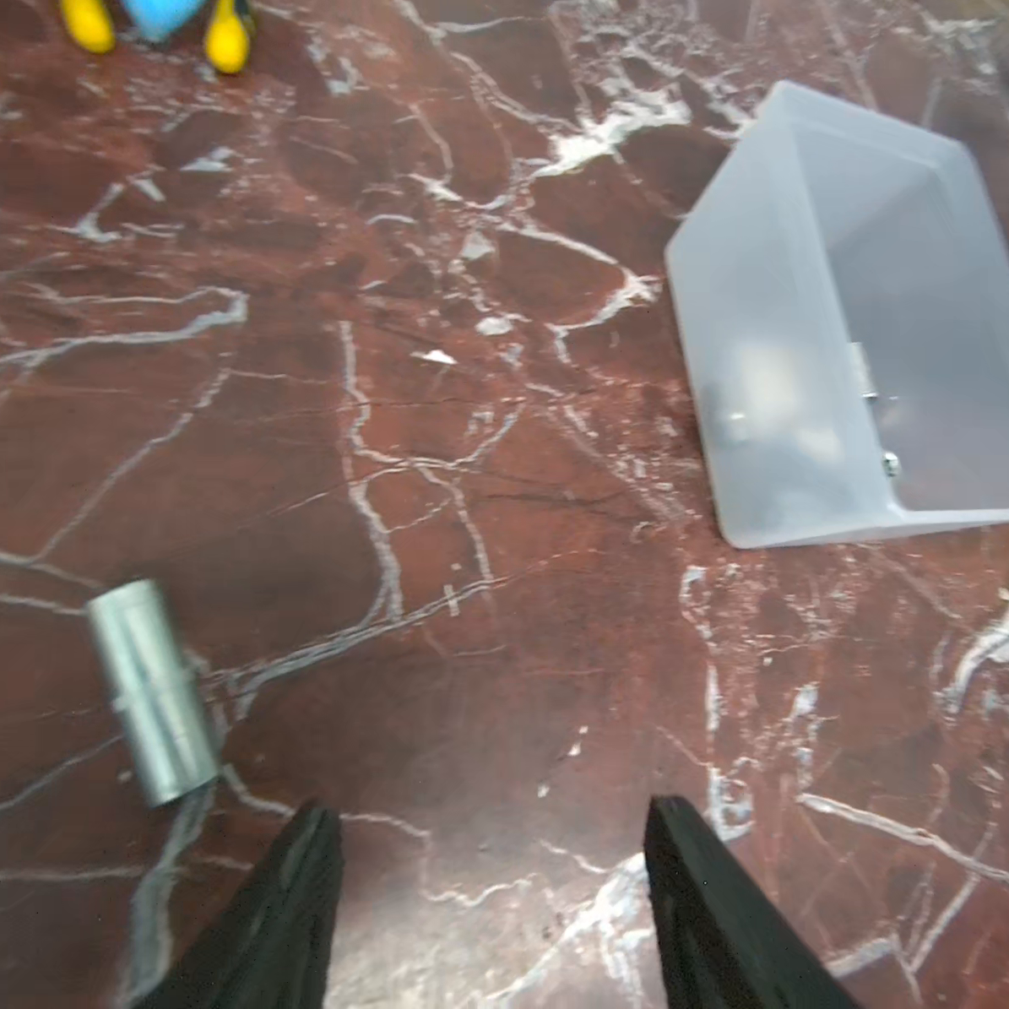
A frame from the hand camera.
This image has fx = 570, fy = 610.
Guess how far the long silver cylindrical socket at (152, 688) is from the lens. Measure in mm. 133
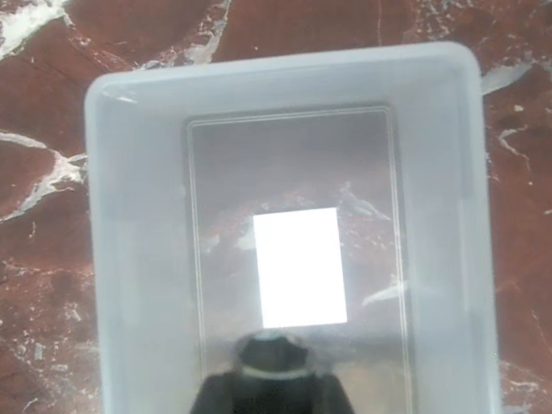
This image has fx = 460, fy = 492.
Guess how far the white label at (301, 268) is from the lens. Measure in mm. 195
